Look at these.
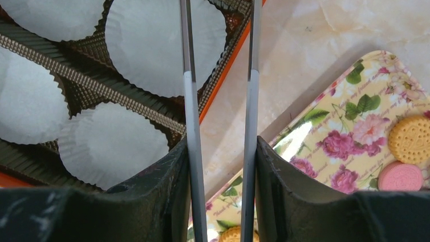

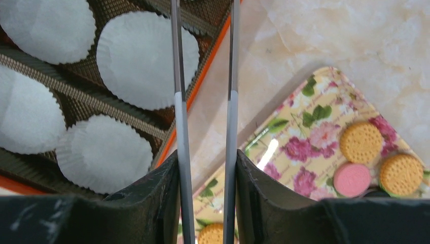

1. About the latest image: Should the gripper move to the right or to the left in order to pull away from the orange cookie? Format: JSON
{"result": "left"}
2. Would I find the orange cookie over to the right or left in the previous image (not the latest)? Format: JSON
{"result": "right"}
